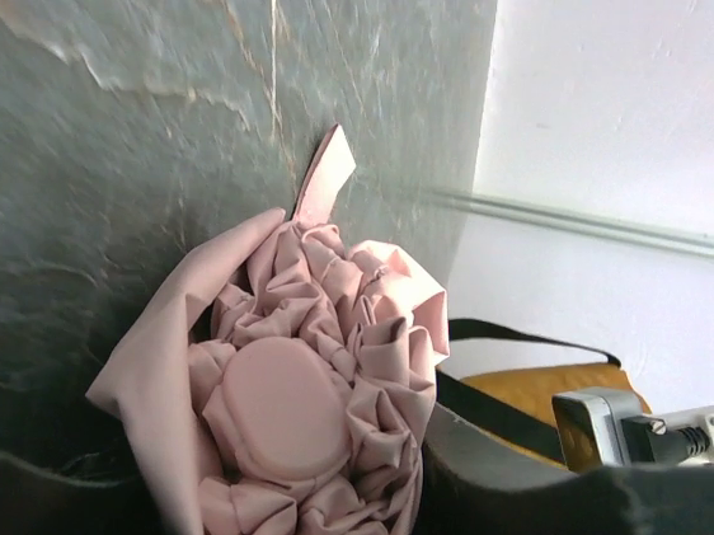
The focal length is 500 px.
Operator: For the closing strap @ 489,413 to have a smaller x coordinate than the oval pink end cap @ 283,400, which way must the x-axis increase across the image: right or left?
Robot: left
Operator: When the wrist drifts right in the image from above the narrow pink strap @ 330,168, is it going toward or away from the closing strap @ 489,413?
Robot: toward
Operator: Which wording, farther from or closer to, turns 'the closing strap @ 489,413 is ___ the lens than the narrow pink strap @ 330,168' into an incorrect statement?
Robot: closer to
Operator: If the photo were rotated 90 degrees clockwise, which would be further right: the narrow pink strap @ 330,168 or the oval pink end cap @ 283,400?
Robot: the narrow pink strap
